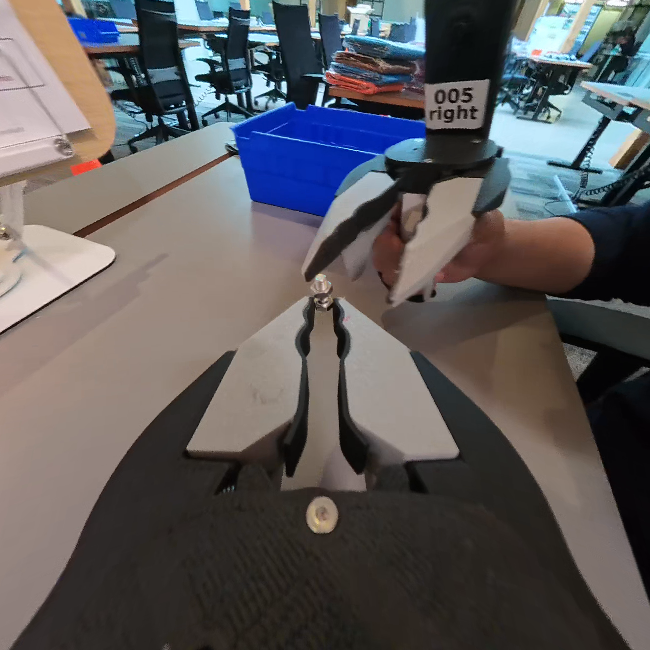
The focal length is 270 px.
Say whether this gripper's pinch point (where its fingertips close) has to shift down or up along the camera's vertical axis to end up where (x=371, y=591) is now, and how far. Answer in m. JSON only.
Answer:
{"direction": "down", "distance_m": 0.055}

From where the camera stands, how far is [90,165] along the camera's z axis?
1.436m

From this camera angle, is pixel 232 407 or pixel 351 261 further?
pixel 351 261

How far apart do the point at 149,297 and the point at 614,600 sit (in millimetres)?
419

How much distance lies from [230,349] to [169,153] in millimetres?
566

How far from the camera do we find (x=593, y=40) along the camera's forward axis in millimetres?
4631

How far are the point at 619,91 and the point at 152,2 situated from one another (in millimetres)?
3768

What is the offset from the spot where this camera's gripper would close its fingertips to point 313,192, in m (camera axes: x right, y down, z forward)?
(-0.016, -0.182, 0.252)

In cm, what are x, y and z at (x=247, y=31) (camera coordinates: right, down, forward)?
(-84.0, -318.7, 296.3)

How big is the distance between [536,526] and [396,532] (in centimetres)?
2.8

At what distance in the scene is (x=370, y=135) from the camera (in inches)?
19.54

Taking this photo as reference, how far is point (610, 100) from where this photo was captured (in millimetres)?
2368

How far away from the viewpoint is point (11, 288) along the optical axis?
280mm

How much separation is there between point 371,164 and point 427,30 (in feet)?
0.235

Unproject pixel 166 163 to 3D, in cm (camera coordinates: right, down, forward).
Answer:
(-31.5, -32.2, 54.2)

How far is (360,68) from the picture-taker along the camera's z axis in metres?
1.380

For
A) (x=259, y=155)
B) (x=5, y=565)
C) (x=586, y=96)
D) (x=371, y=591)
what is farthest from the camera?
(x=586, y=96)

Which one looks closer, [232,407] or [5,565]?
[232,407]

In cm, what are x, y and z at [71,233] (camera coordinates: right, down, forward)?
(-33.5, -12.1, 36.1)

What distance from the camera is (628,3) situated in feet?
14.577

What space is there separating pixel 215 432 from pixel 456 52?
22.9cm

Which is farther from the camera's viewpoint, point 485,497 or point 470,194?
point 470,194

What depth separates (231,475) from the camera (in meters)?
0.061

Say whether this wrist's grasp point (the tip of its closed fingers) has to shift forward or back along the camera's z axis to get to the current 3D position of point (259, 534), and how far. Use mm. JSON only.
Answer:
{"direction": "back", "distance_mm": 105}

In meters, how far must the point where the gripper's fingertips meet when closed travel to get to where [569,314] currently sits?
0.442

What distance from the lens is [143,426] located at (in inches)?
7.95

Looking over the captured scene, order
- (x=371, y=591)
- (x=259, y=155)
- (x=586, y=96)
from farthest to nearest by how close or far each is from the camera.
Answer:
1. (x=586, y=96)
2. (x=259, y=155)
3. (x=371, y=591)
